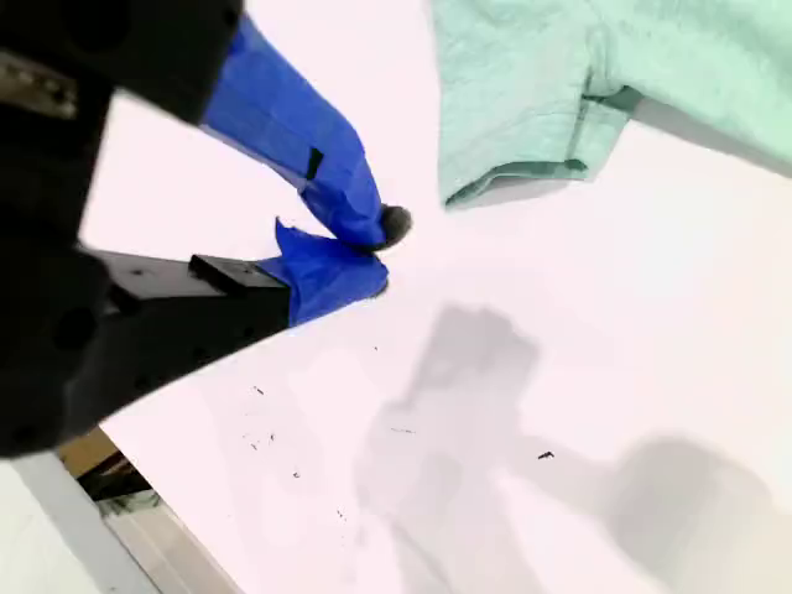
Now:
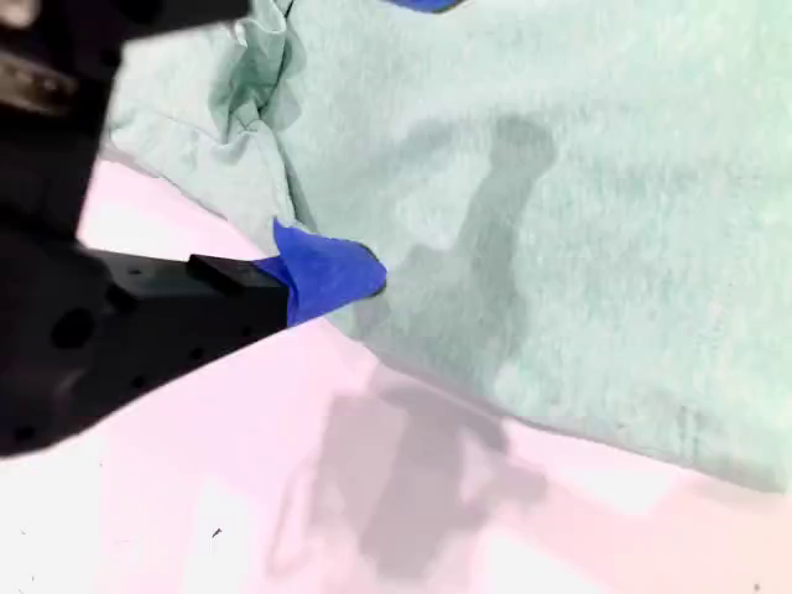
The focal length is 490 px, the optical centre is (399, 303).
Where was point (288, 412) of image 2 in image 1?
[701, 323]
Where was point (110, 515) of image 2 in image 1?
[385, 395]
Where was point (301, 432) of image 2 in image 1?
[719, 349]
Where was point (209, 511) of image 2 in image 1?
[548, 416]
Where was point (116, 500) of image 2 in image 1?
[394, 381]
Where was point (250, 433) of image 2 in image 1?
[627, 339]
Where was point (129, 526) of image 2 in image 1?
[416, 412]
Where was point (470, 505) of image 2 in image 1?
out of view
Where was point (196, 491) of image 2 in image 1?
[526, 391]
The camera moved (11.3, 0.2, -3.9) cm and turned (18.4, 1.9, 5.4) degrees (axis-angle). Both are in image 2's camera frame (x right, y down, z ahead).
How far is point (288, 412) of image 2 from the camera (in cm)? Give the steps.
Same point in image 1: (701, 323)
Lens distortion: small
Corrected for the turn = (701, 323) rotated by (-18.4, -1.9, -5.4) degrees = (704, 456)
Disparity in x = 704 - 288 = 416 px
Pixels from centre = 704 - 399 = 305 px
Depth = (focal length · move right - pixels from centre · move ahead) / disparity = (490 · 11.3 - 305 · (-3.9)) / 416 = (5537 - (-1189.5)) / 416 = 6726.5 / 416 = 16.2 cm
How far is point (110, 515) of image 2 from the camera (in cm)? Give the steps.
Same point in image 1: (385, 395)
Lens distortion: small
Corrected for the turn = (385, 395) rotated by (-18.4, -1.9, -5.4) degrees = (384, 577)
Disparity in x = 384 - 110 = 274 px
Pixels from centre = 384 - 399 = -15 px
Depth = (focal length · move right - pixels from centre · move ahead) / disparity = (490 · 11.3 - (-15) · (-3.9)) / 274 = (5537 - 58.5) / 274 = 5478.5 / 274 = 20.0 cm
